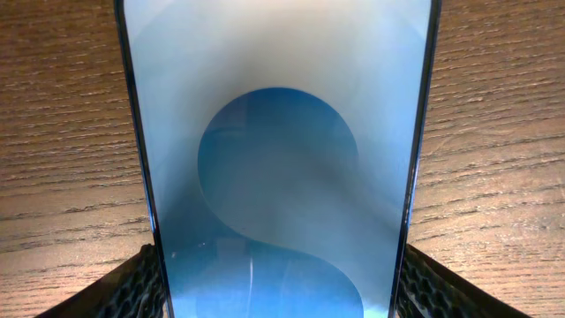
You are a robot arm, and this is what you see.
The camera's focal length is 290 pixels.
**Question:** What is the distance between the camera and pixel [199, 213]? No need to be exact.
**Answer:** 3 inches

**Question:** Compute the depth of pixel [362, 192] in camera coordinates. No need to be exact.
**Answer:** 3 inches

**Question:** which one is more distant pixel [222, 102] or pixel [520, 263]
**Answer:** Pixel [520, 263]

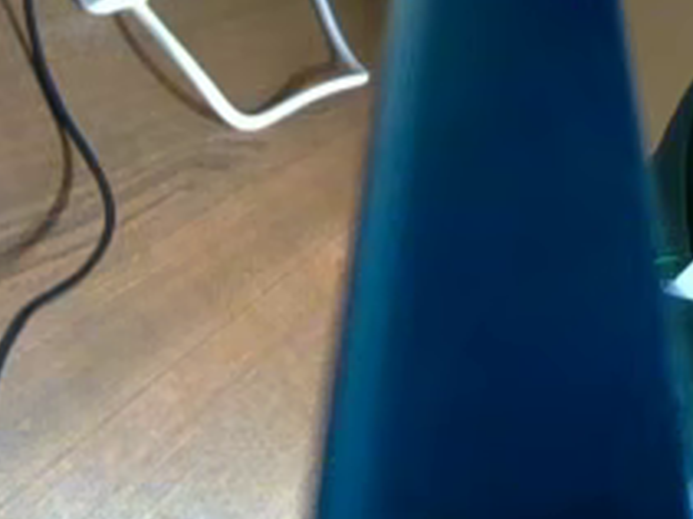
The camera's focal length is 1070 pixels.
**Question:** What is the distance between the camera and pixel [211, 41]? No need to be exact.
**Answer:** 27 inches

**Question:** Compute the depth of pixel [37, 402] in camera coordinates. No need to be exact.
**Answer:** 18 inches

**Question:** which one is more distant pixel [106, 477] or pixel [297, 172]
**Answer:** Pixel [297, 172]

